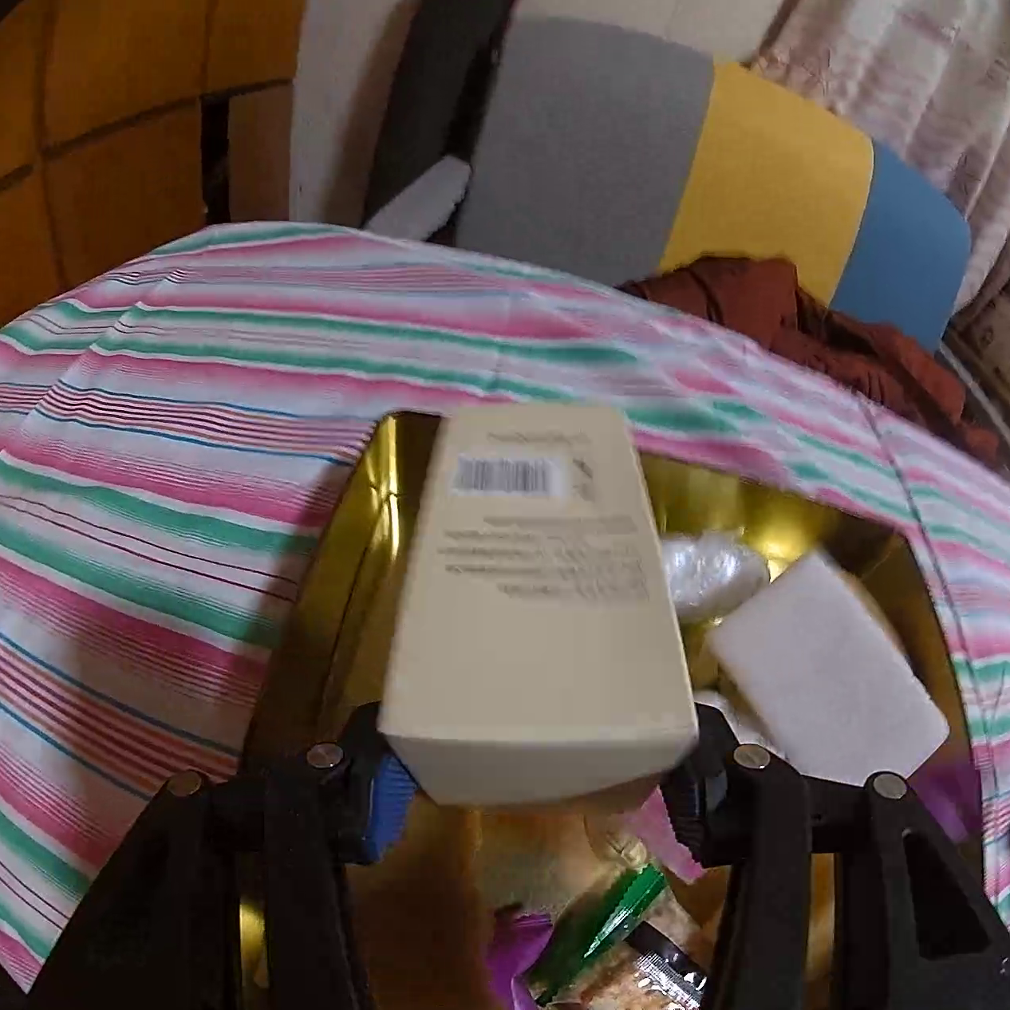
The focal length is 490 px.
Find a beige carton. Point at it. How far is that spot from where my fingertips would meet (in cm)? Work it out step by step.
Where the fingertips would meet: pixel (535, 657), depth ~ 13.1 cm
Beige carton: pixel (536, 665), depth ~ 7.9 cm
Ahead = object depth - fingertip depth = 7.9 - 13.1 = -5.2 cm
Right of the fingertips ~ 0.0 cm
Down from the fingertips ~ -1.2 cm
Total distance = sqrt(ahead**2 + right**2 + down**2) = sqrt((-5.2)**2 + 0.0**2 + (-1.2)**2) = 5.3 cm
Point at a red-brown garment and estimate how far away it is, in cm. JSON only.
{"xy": [744, 294], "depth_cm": 47.8}
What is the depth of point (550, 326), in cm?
32.3
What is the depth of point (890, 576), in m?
0.212
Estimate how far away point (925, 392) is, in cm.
49.7
